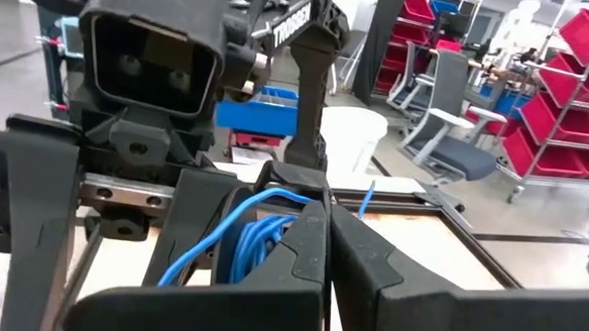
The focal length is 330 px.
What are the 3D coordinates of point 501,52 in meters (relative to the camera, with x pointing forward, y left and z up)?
(3.014, -1.947, 1.057)

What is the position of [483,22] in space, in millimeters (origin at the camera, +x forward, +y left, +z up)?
(4711, -2779, 2098)

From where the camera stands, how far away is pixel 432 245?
70.3 cm

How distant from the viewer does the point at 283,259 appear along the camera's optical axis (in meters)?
0.067

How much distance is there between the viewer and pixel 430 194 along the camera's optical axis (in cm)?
87.7

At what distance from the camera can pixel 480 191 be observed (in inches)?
114.80

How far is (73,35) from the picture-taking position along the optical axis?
1893mm

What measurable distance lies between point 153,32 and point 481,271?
737 millimetres

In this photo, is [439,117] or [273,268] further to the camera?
[439,117]

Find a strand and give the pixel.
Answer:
(246, 207)

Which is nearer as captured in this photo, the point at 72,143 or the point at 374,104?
the point at 72,143

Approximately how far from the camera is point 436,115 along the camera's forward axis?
1862mm

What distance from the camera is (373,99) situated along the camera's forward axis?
443.1 cm

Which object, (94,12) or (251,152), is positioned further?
(251,152)

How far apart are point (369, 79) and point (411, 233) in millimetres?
3940

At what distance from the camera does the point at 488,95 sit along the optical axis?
3.239 meters

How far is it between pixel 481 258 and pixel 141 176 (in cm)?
74.0

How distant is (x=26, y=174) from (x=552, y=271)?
2.706 meters
